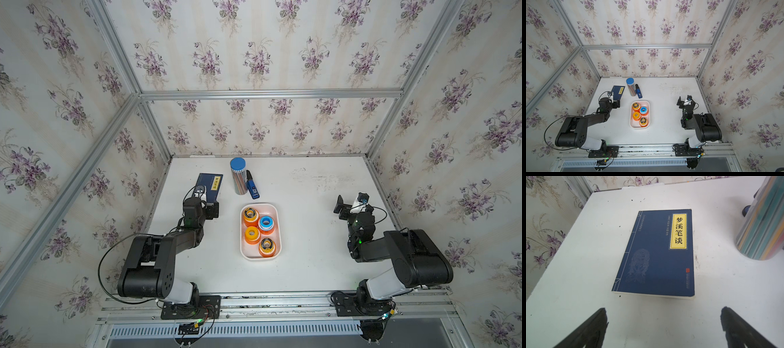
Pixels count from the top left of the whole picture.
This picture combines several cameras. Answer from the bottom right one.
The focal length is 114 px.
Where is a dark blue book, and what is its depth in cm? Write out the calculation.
Location: (657, 258)
Edge pixels: (623, 256), (693, 253)
Apparent size = √((693 - 623)² + (256 - 253)²) = 70 px
Physical size ≈ 13.0 cm
Distance from the camera = focal length · physical size / apparent size = 114 · 13.0 / 70 = 21.2 cm
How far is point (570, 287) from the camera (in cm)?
19.9
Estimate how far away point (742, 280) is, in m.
0.17
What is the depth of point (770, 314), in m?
0.15
